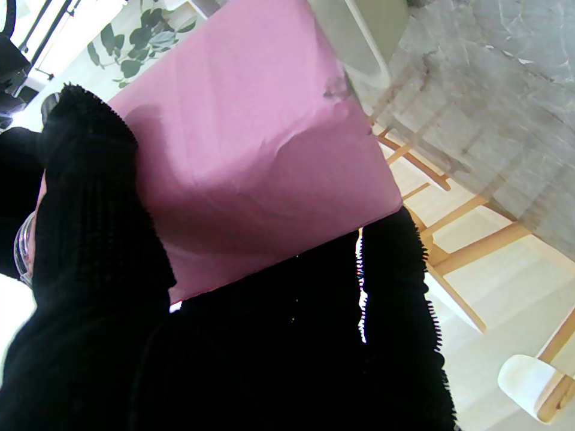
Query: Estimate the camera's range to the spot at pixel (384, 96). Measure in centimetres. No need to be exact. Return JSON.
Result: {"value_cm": 42}
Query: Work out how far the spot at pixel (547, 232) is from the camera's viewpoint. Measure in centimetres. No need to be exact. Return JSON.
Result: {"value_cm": 36}
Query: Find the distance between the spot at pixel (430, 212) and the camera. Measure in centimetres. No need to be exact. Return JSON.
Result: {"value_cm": 45}
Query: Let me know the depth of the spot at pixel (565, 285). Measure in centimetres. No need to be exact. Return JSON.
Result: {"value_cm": 36}
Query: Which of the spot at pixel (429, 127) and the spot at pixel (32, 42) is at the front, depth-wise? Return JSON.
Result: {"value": "spot at pixel (429, 127)"}
